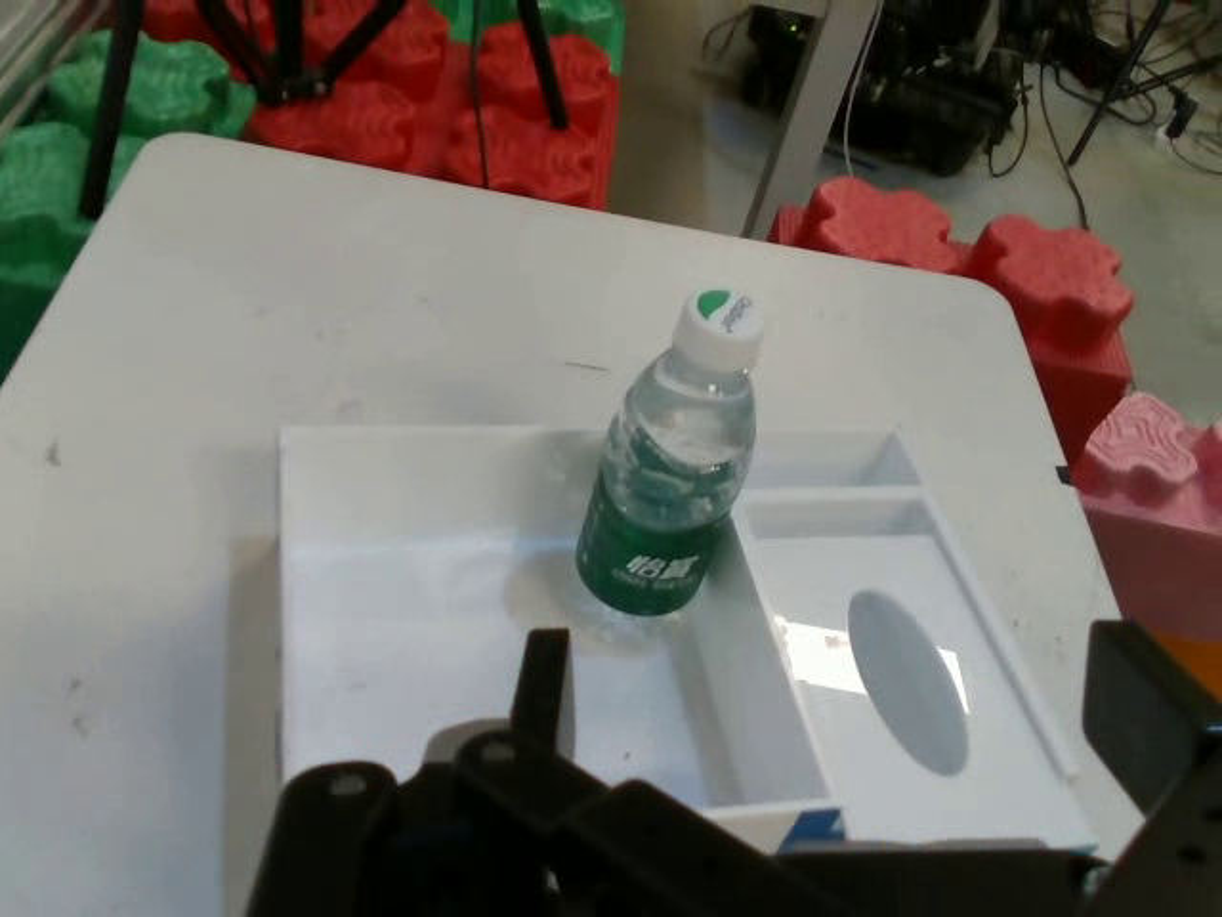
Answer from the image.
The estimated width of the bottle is 0.06m.
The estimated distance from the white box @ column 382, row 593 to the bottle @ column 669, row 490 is 0.16m.
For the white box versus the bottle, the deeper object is the white box.
